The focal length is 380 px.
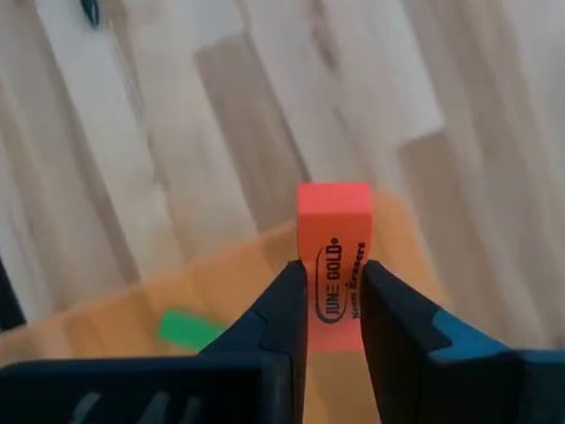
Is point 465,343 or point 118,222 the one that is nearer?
point 465,343

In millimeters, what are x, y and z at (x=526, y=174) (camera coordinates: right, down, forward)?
(148, -22, 224)

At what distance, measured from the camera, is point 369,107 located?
0.234 metres

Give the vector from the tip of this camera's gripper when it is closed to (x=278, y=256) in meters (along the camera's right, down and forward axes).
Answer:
(-0.018, 0.010, 0.140)

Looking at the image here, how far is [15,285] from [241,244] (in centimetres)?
16.7

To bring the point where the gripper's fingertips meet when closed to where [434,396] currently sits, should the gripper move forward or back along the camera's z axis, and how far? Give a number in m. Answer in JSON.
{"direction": "back", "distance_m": 0.052}

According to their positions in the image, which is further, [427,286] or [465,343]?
[427,286]

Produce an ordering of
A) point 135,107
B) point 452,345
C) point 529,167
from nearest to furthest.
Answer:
point 452,345
point 529,167
point 135,107

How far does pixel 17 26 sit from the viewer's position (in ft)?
0.858

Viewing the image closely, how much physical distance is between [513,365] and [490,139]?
221 mm

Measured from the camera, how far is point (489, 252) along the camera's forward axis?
0.756 ft

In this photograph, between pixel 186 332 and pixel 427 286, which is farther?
pixel 186 332

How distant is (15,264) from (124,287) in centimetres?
8.1

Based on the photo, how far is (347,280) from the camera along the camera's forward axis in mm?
98

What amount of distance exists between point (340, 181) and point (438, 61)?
0.093m

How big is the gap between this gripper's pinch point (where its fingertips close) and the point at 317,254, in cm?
1.7

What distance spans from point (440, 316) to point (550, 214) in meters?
0.202

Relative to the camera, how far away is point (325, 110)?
23.8cm

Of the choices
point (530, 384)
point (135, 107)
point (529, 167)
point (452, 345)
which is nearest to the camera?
point (530, 384)

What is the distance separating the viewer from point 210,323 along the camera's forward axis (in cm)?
25.8

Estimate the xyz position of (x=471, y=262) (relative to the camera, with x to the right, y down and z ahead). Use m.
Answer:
(0.118, 0.031, 0.232)

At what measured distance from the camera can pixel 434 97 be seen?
22.8 cm

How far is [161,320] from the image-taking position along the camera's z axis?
263 millimetres

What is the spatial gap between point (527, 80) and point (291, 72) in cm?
14.2

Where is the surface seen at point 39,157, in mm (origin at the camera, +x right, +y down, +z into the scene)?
(-165, -37, 266)

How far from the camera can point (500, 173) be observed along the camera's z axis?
22.6cm

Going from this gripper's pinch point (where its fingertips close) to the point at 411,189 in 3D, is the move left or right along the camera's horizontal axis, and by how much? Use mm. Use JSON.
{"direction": "right", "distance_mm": 64}
